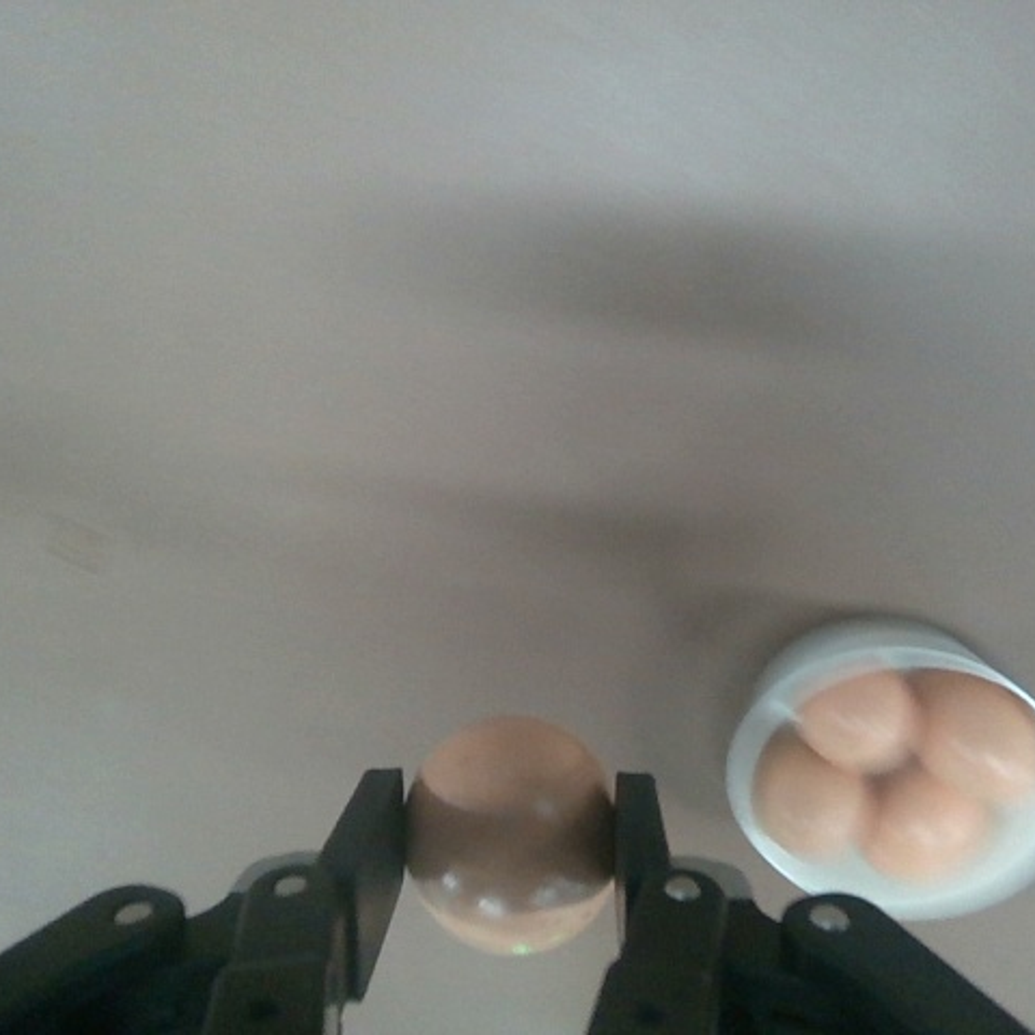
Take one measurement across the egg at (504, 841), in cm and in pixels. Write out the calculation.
True size ≈ 4.2 cm
Opposite edges: (504, 716), (504, 954)
Size in pixels = 954 - 716 = 238 px
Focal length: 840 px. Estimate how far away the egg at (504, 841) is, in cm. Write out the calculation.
Distance from the camera = focal length · true size / size in pixels = 840 · 4.2 / 238 = 14.8 cm
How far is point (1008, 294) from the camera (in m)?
0.278
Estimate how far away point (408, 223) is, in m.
0.301
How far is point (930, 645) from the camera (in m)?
0.304
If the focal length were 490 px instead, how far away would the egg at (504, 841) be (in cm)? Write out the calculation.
Distance from the camera = focal length · true size / size in pixels = 490 · 4.2 / 238 = 8.6 cm
